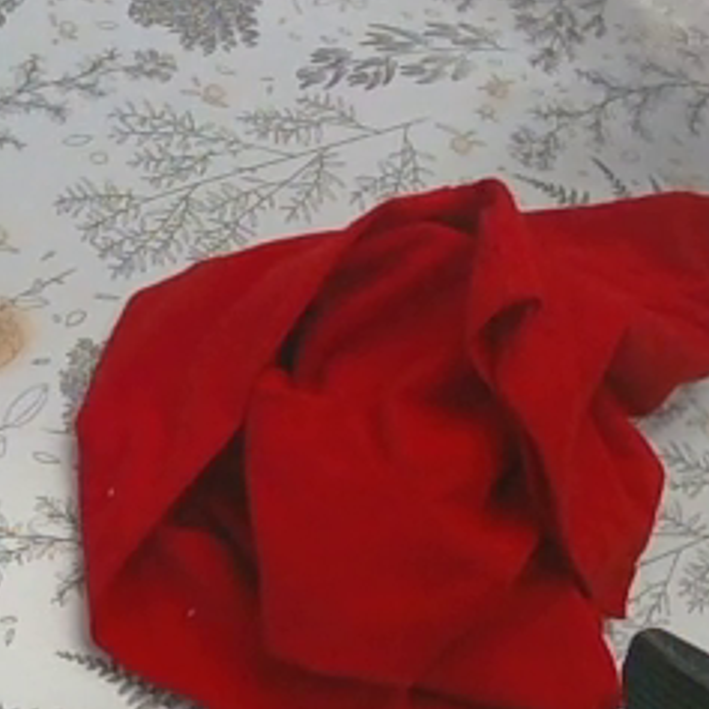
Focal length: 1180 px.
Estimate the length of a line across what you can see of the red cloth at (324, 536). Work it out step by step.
Real size ≈ 19.8 cm
Endpoints: (90, 599), (651, 449)
Apparent size = sqrt((651 - 90)^2 + (599 - 449)^2) = 581 px
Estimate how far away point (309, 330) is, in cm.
36.9
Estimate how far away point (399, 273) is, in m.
0.360
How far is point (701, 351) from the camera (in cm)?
42.4
